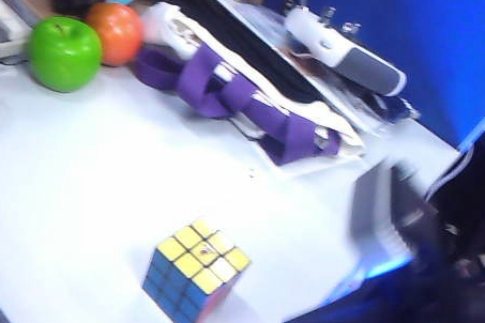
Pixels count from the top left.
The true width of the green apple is 7.5 cm.
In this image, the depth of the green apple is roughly 51.5 cm.
